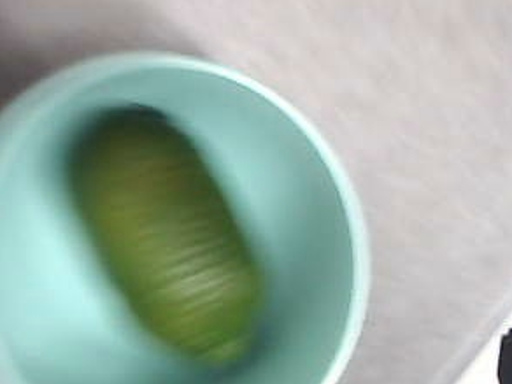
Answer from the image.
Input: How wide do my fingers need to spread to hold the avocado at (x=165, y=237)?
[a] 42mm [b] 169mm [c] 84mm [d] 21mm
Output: a
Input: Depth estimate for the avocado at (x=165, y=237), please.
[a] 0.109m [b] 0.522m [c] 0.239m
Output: c
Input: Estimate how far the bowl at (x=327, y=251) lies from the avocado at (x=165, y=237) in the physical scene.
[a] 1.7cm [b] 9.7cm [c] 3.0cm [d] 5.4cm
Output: d
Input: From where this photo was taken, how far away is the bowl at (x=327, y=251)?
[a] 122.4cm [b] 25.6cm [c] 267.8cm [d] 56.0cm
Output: b
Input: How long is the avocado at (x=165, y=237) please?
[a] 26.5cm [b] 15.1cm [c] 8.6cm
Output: c
